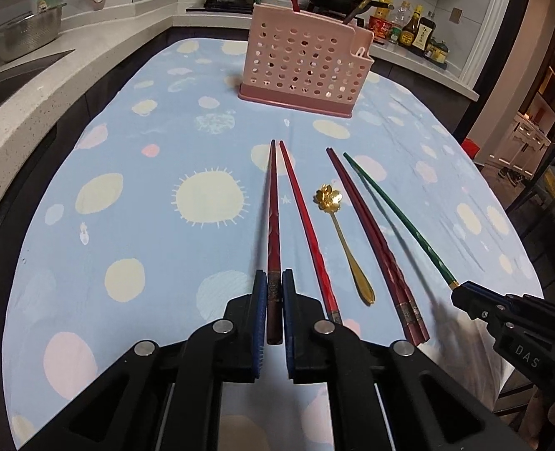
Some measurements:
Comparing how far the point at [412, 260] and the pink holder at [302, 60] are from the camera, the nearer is the point at [412, 260].
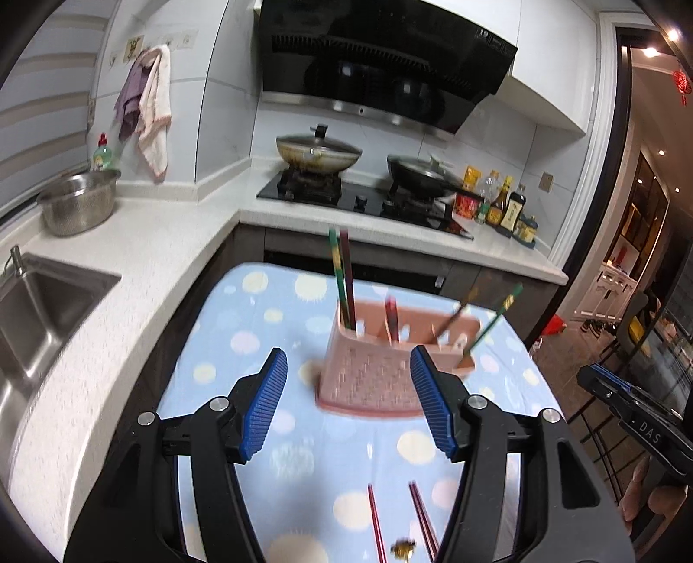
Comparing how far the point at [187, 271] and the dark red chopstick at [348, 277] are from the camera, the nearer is the dark red chopstick at [348, 277].
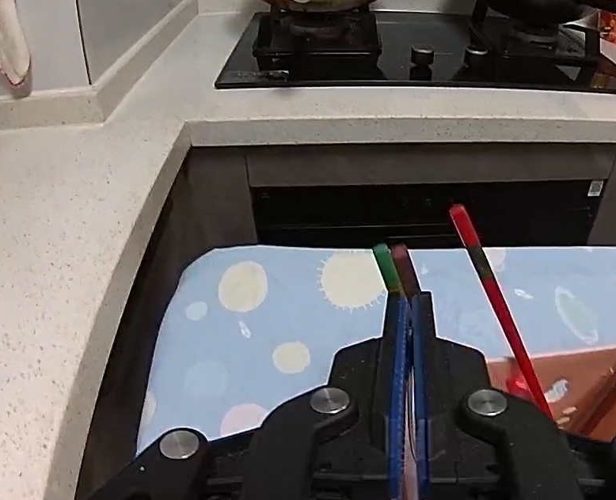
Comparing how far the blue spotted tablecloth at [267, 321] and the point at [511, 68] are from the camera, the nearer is the blue spotted tablecloth at [267, 321].
